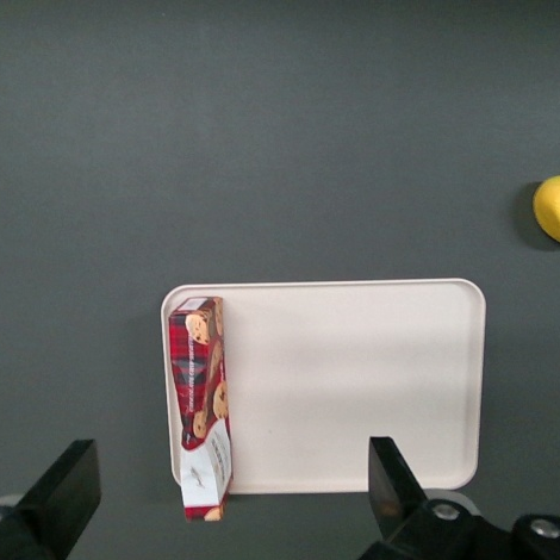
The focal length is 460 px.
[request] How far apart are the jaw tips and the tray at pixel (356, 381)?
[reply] about 40.0 centimetres
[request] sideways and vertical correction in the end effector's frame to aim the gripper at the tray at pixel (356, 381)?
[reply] right: 12.3 centimetres, then down: 11.4 centimetres
